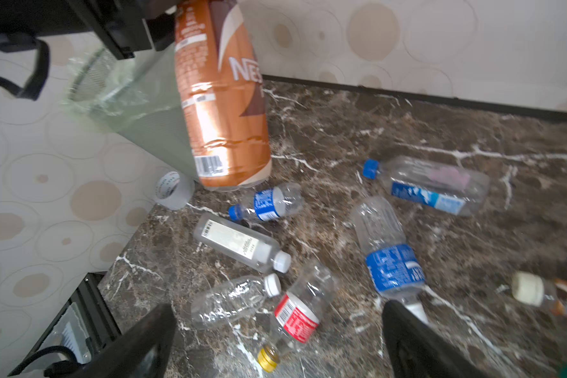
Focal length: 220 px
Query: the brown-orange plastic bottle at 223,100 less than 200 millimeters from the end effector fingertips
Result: yes
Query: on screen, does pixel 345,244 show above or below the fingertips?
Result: above
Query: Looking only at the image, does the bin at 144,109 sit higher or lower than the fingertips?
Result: higher
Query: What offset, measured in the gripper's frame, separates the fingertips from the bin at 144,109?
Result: 197 millimeters to the left, 44 millimeters up, 279 millimeters forward
